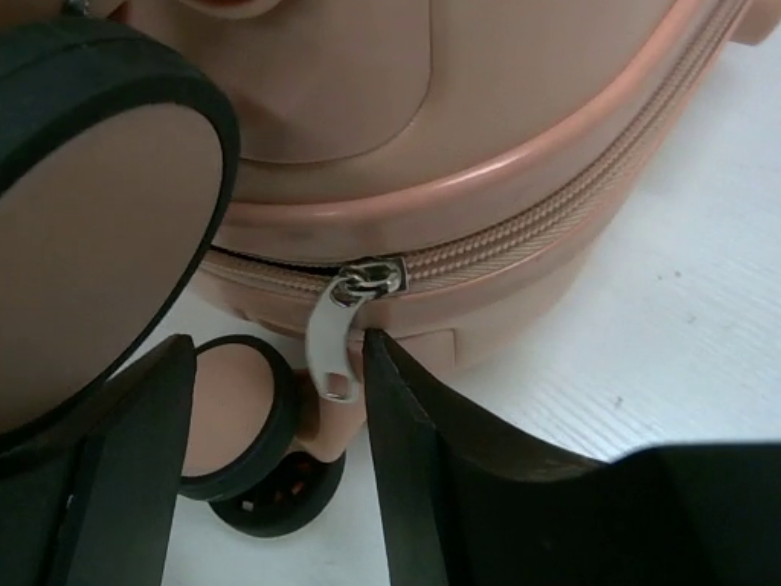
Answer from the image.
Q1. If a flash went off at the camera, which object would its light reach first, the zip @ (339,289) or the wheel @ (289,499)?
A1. the zip

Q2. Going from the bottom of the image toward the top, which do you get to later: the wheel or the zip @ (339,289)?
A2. the zip

